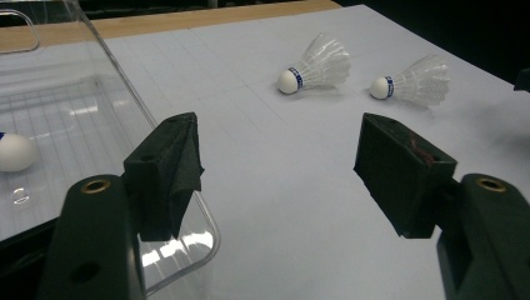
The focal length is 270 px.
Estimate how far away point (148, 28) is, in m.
0.402
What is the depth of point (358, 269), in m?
0.183
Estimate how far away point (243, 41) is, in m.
0.381
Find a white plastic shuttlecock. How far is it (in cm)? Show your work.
Pixel: (320, 70)
Opposite edges: (301, 88), (343, 45)
Size in the image = √((343 − 301)² + (88 − 45)²) = 60 px
True size ≈ 6.6 cm
Depth = focal length × true size ÷ size in the image = 270 × 6.6 ÷ 60 = 29.7 cm
